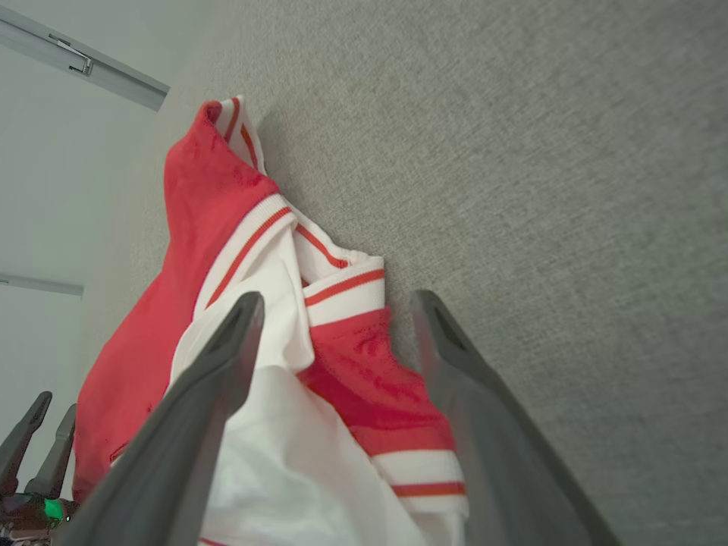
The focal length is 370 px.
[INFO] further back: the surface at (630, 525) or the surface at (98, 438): The surface at (98, 438)
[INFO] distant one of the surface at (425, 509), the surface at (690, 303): The surface at (425, 509)
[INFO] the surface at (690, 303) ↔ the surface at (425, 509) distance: 9 centimeters
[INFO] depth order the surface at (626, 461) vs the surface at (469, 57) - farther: The surface at (469, 57)
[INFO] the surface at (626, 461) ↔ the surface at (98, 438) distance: 34 centimeters
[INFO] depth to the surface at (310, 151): 17 centimeters
